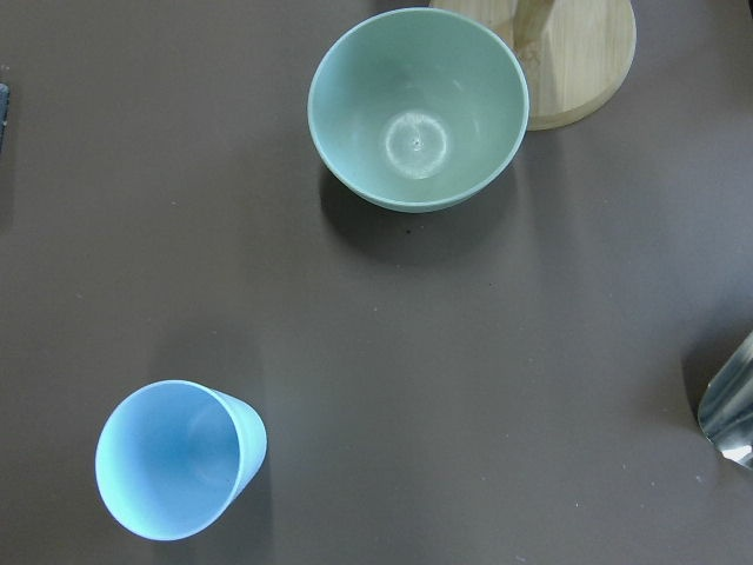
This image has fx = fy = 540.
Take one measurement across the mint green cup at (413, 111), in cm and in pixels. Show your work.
Real size ~ 13.2 cm
Edges: (343, 182), (492, 33)
Size in pixels = sqrt((492 - 343)**2 + (182 - 33)**2) = 211 px
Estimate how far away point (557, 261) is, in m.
0.362
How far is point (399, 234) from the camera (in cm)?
37.4
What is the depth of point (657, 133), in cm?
37.7
